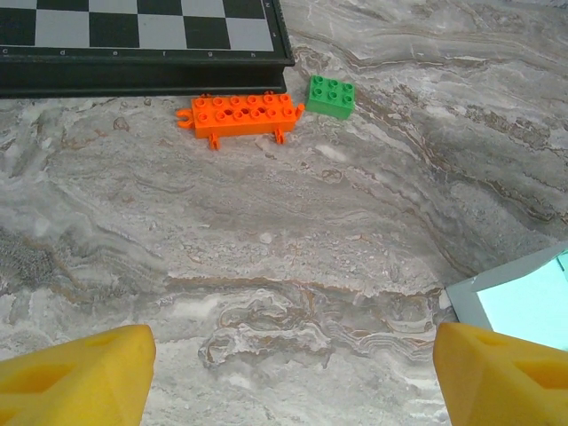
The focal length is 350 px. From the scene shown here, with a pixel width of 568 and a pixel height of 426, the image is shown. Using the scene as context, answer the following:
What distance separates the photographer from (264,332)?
279 mm

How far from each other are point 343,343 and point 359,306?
35 mm

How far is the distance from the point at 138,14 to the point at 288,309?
0.970 ft

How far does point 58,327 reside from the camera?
0.249m

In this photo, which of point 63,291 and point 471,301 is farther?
point 471,301

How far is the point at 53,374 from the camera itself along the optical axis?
0.071 metres

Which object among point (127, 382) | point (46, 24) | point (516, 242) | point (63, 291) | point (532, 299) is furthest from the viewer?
point (516, 242)

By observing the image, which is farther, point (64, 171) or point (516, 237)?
point (516, 237)

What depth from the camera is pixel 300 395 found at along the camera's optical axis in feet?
0.880

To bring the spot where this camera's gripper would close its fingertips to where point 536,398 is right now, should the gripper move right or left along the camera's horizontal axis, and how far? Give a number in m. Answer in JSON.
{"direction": "right", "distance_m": 0.039}

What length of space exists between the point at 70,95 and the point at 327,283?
0.287 metres

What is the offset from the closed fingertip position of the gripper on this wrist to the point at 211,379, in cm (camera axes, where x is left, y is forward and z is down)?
(5.9, 16.6, 8.9)

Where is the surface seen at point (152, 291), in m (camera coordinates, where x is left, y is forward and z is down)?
(0.107, 0.272, 0.061)

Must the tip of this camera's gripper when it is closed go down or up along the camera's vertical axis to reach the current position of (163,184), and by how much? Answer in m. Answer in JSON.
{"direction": "up", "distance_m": 0.061}

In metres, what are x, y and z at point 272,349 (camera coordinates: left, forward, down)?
(0.013, 0.276, 0.108)

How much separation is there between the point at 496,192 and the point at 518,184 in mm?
37

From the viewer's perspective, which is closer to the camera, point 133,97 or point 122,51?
point 122,51

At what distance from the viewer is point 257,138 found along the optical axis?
342mm

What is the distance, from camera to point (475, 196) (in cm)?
37.7

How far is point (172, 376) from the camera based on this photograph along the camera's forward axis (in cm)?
25.4

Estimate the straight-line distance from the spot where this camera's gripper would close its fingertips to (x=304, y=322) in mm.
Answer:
204

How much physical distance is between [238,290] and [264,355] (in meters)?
0.055

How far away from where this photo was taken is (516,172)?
1.322 feet

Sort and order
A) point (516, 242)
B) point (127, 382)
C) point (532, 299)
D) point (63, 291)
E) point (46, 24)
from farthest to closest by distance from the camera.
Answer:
1. point (516, 242)
2. point (532, 299)
3. point (46, 24)
4. point (63, 291)
5. point (127, 382)

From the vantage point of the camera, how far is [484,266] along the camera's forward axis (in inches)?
13.66

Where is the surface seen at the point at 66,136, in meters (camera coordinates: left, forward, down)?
(0.194, 0.301, -0.068)

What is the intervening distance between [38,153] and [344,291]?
28.6 cm
